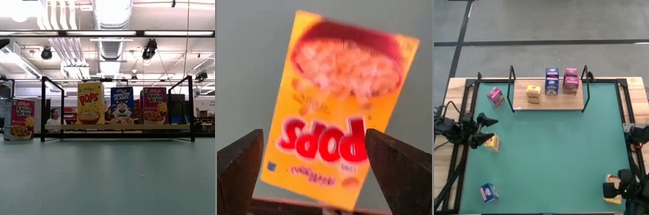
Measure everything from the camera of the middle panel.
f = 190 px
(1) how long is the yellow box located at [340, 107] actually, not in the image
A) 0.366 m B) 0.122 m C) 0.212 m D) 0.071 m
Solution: B) 0.122 m
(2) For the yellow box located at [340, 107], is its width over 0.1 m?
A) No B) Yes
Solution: A) No
